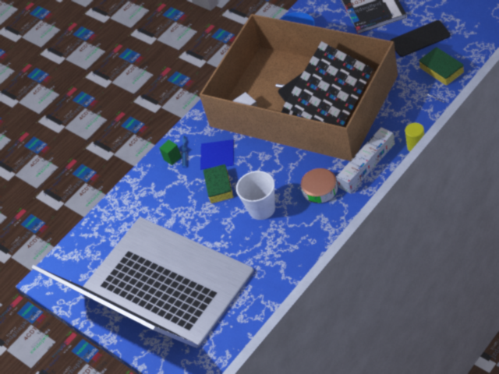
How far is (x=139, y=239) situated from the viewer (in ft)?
8.654

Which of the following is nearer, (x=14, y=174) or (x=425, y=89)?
(x=425, y=89)

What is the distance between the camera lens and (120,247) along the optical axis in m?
2.634

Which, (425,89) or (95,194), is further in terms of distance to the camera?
(95,194)

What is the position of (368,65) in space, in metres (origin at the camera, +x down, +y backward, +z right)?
(-0.314, -2.841, 0.306)

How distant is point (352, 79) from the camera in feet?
9.018

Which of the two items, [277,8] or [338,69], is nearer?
[338,69]

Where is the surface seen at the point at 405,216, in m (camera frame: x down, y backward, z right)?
(0.064, -2.363, 0.334)

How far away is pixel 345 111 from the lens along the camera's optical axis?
2.700 m

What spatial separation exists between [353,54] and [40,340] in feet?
4.663

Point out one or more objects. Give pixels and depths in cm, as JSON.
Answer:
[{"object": "sponge", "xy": [441, 65], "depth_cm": 277.7}]

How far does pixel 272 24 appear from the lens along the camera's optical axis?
2.887 meters

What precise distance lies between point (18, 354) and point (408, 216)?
64.06 inches

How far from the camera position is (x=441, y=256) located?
2.624 metres

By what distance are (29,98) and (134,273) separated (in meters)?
1.833

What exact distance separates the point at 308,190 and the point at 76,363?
1205 millimetres

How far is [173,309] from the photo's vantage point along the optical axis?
249.1cm

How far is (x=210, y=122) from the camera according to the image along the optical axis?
2.824m
